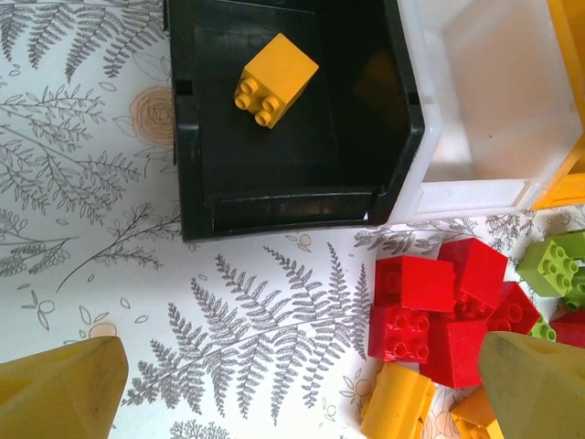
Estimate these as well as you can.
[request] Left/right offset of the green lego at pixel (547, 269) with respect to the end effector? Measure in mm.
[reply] Right 186 millimetres.
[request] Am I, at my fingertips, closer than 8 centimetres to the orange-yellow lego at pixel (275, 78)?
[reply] No.
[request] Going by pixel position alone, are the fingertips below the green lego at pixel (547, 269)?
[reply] Yes.
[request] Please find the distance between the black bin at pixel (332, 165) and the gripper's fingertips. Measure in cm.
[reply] Around 16.9 centimetres.
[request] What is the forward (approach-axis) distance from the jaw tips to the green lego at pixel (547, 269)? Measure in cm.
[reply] Around 15.3 centimetres.
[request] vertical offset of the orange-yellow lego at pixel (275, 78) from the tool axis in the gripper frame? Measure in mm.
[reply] Up 56 millimetres.
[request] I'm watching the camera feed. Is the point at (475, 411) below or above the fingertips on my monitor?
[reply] Below.
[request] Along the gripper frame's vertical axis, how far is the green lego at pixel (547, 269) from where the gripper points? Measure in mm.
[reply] Down 77 millimetres.
